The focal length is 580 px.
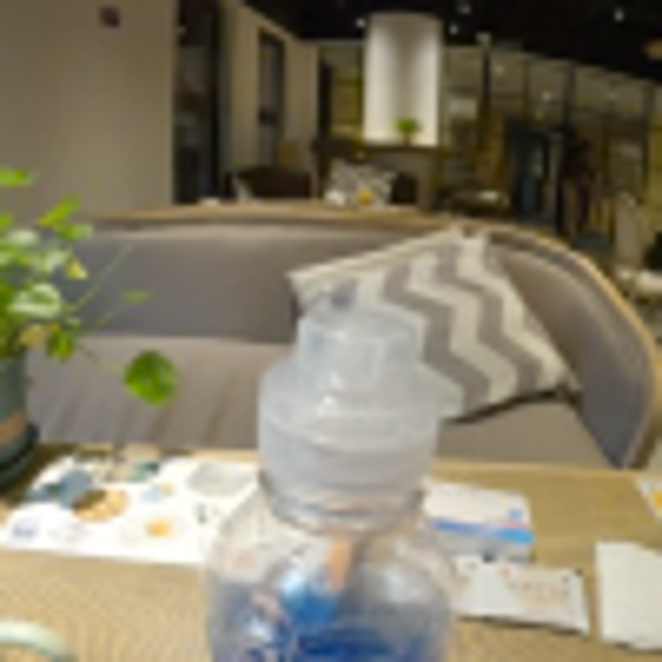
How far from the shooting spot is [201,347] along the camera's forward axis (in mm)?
1440

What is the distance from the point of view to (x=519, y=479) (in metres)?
0.522

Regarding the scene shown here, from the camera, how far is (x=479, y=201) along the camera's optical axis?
4.931m

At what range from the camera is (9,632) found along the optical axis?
9.09 inches

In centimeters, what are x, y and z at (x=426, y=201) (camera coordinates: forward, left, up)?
(466.4, -77.2, 109.4)

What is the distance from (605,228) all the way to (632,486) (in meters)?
6.041

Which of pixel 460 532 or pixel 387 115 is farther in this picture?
pixel 387 115

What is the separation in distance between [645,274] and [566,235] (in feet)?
7.368

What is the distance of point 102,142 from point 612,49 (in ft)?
16.707

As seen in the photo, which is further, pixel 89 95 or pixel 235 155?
pixel 235 155

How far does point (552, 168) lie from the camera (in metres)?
5.795

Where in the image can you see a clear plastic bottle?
(334,605)

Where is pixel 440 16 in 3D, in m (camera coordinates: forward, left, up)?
(4.653, -0.960, 2.980)

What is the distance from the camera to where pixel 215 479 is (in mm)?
498

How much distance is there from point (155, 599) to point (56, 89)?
2339mm

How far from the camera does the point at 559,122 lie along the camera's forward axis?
5673mm

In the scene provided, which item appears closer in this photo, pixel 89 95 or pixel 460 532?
pixel 460 532

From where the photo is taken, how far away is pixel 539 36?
506.6cm

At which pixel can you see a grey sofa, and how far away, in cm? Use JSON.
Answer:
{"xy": [248, 307], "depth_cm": 146.0}
